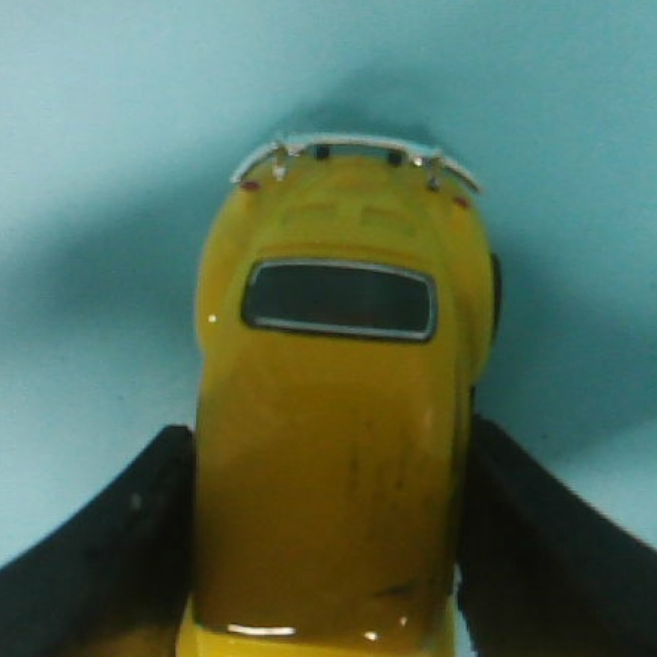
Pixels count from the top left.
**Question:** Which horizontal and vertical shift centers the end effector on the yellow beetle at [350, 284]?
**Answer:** right 0.004 metres, up 0.040 metres

